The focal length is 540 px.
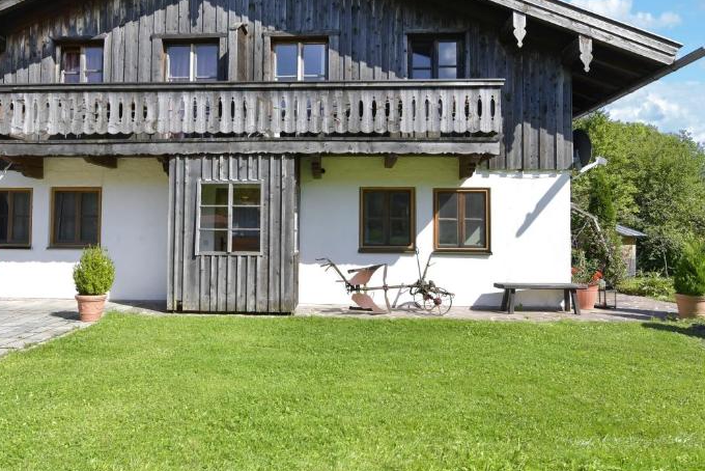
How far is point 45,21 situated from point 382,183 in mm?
8235

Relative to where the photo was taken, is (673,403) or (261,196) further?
(261,196)

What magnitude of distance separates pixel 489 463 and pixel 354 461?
3.04 feet

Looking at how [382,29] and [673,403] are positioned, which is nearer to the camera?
[673,403]

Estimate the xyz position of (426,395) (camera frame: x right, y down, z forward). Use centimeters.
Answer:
(70, 154, 538)

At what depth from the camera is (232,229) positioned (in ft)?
32.8

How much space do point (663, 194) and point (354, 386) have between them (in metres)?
32.1

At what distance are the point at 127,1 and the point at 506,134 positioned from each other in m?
8.59

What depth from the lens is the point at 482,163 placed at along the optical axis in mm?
11321

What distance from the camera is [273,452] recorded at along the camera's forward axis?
3919mm

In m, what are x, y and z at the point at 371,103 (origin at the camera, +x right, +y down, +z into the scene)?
(0.34, -2.46, 10.02)

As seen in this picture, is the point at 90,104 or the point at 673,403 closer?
the point at 673,403

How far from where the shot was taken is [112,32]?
442 inches

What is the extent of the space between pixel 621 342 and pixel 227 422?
6037 mm

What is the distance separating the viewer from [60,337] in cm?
744

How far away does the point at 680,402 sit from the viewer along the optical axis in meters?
5.55

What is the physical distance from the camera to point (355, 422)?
15.0ft

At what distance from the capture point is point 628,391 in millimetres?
5787

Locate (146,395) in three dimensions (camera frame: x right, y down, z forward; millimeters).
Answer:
(-1969, 1525, 5079)

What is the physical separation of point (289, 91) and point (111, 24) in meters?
4.67

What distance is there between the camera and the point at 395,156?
10.4m
